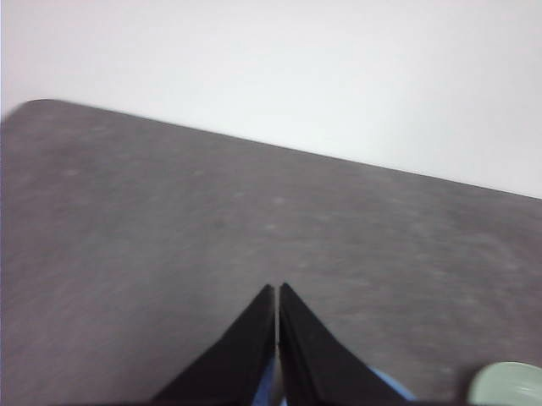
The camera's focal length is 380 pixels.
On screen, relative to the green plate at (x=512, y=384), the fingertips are higher.
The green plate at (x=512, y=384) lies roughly 0.438 meters from the fingertips.
